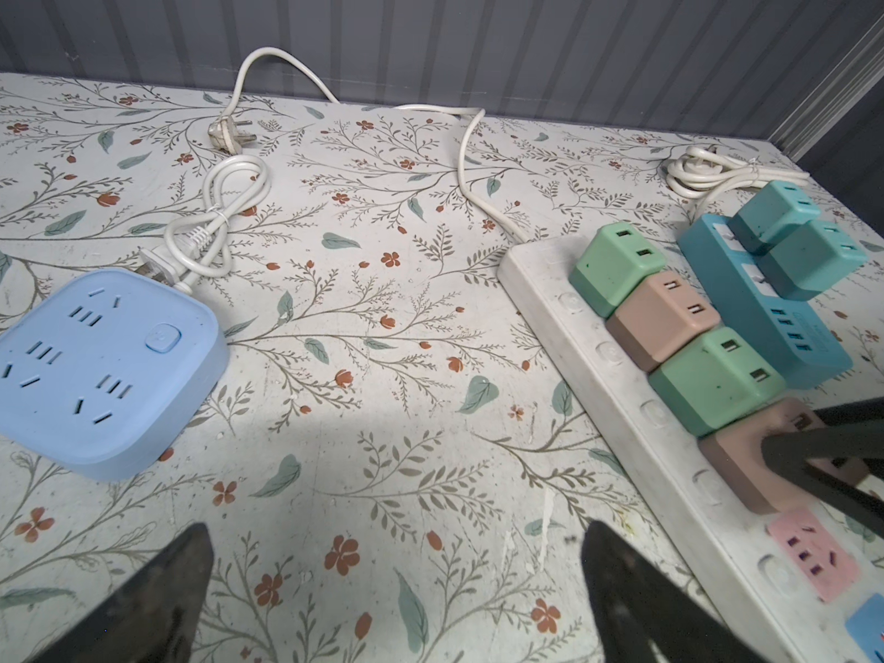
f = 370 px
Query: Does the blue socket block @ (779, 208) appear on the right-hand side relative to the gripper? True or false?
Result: true
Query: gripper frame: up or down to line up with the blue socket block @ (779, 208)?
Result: up
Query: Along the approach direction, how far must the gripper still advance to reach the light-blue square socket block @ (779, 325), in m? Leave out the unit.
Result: 0.192
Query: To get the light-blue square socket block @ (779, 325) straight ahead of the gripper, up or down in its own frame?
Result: down
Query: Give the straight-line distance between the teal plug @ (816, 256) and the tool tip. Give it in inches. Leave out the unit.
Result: 15.1
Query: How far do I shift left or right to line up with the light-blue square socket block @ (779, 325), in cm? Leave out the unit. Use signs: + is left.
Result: -29.8
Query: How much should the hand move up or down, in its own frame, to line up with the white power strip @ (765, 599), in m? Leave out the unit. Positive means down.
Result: 0.097
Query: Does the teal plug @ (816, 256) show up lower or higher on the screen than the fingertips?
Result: higher
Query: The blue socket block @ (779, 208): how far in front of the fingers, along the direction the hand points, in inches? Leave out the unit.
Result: 9.9
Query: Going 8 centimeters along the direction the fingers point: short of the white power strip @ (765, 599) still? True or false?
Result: false
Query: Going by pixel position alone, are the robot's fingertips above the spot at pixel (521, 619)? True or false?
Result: true
